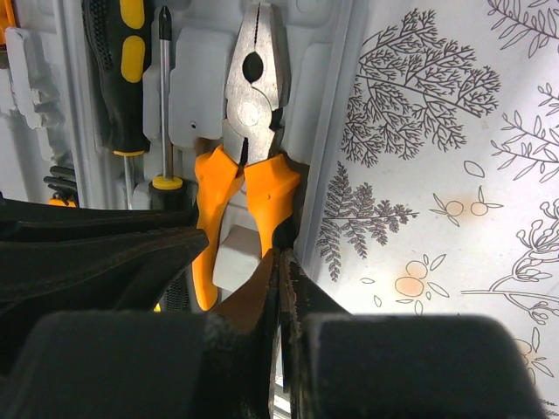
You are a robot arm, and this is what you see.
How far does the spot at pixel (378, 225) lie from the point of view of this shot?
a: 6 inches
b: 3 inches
a
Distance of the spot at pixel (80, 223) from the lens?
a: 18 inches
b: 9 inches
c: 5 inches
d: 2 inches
c
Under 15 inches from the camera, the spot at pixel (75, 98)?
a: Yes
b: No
a
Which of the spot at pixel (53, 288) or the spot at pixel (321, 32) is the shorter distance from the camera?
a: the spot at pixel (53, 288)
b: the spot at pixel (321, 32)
a
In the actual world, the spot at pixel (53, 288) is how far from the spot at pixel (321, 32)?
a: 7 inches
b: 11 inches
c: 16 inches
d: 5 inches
d
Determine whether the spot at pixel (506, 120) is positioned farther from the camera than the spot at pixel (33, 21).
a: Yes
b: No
b
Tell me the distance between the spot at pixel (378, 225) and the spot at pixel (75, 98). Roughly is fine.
6 inches.
